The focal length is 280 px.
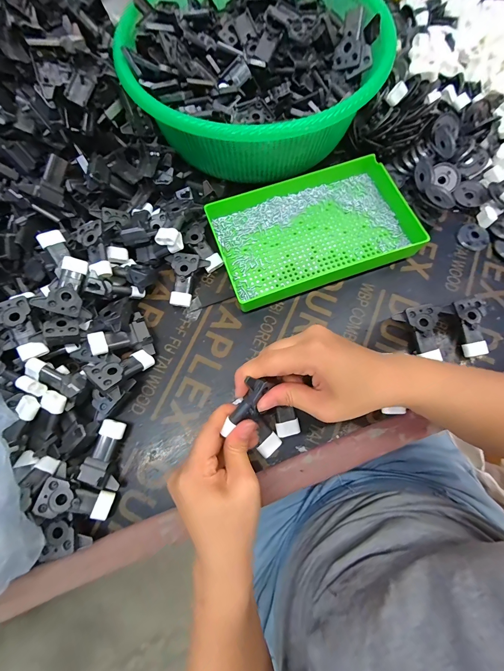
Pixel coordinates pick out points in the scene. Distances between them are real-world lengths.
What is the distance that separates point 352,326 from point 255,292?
0.129 meters

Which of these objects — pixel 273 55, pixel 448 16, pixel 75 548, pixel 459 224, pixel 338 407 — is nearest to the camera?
pixel 338 407

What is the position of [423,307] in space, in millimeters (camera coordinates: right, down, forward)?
(199, -32, 327)

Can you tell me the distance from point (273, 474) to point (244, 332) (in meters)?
0.164

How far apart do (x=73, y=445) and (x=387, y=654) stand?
12.56 inches

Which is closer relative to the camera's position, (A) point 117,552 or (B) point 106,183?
(A) point 117,552

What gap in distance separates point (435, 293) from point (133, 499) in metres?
0.434

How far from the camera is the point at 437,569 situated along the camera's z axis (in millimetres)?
234

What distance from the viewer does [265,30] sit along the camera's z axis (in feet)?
1.128

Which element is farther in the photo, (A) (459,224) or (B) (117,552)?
(A) (459,224)

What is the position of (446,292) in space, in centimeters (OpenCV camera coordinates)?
(25.0, -5.5, 36.4)

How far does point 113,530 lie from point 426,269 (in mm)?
480

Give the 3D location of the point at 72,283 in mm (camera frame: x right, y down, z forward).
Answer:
(-205, -59, 323)

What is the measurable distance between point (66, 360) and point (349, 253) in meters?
0.377

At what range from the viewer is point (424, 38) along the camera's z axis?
0.387 m

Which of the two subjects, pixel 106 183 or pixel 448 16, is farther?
pixel 448 16

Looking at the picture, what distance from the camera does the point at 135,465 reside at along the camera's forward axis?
31.0 cm

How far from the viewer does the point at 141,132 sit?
14.95 inches

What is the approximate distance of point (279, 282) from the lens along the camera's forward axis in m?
0.358

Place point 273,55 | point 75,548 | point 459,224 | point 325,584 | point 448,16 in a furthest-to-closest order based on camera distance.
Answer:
point 448,16 → point 459,224 → point 273,55 → point 325,584 → point 75,548

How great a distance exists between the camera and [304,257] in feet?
1.202

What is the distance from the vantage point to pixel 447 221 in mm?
394

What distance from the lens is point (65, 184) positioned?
368 mm
